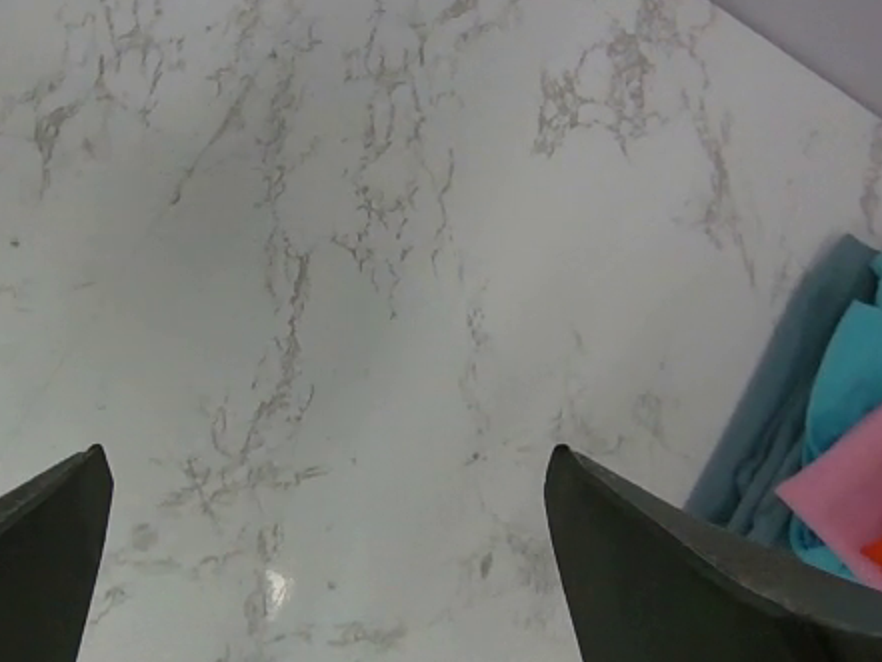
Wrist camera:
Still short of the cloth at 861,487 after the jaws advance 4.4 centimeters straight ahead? Yes
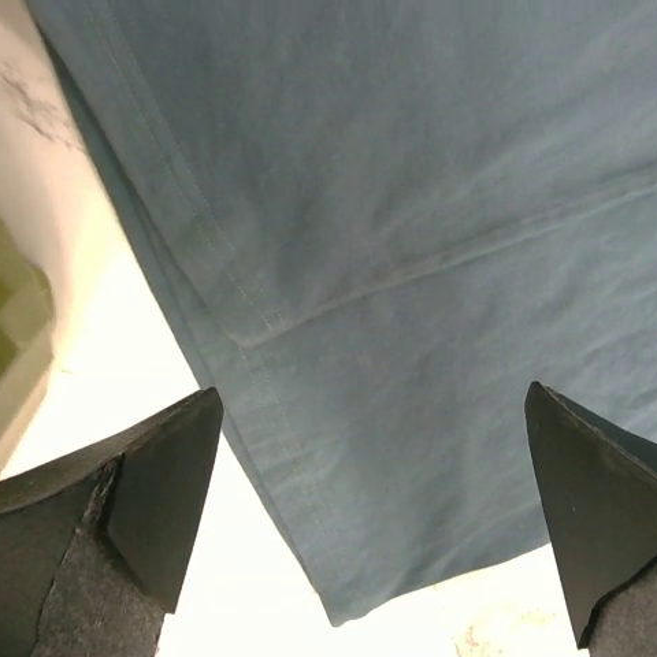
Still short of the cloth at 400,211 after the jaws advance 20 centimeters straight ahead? No
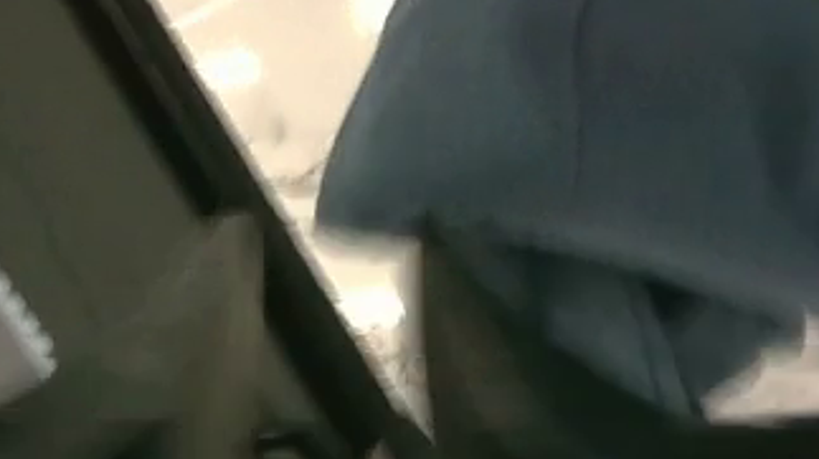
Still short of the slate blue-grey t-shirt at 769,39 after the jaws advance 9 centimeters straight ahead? No
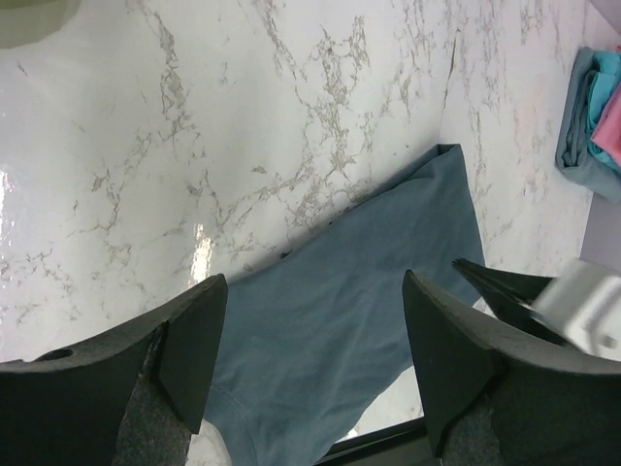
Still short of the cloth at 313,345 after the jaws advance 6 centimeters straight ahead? Yes
